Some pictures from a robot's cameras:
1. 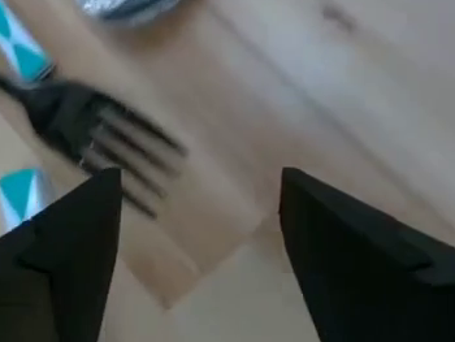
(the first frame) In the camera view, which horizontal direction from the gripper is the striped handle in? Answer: Left
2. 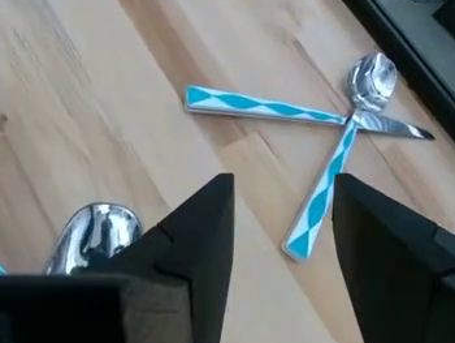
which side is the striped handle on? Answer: Right
